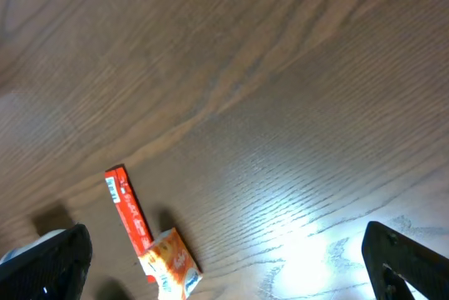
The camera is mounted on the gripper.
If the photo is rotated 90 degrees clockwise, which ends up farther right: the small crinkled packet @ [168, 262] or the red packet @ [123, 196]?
the red packet
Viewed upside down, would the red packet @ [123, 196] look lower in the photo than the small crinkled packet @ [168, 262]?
yes
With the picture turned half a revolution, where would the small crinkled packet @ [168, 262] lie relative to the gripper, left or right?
right
